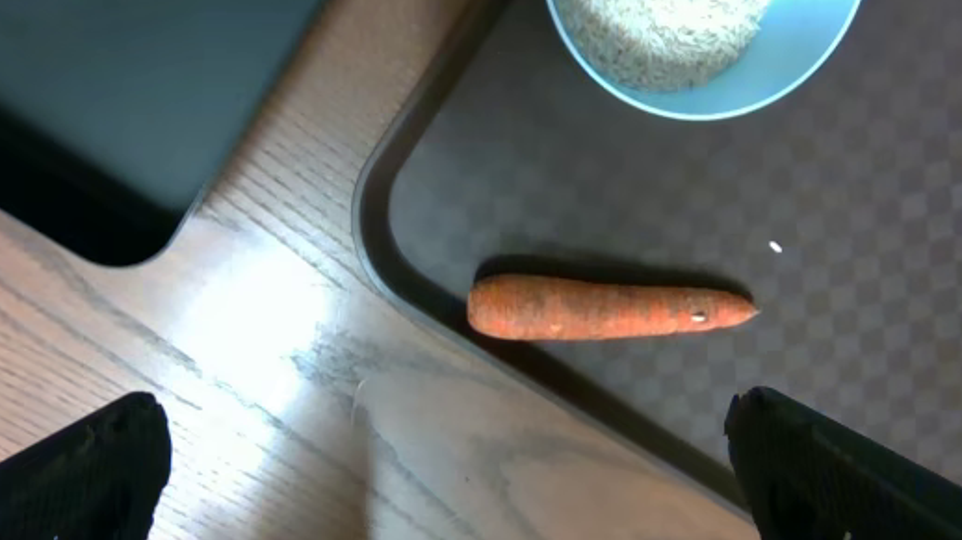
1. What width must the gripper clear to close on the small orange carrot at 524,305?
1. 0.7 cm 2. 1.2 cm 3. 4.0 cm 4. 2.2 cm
4
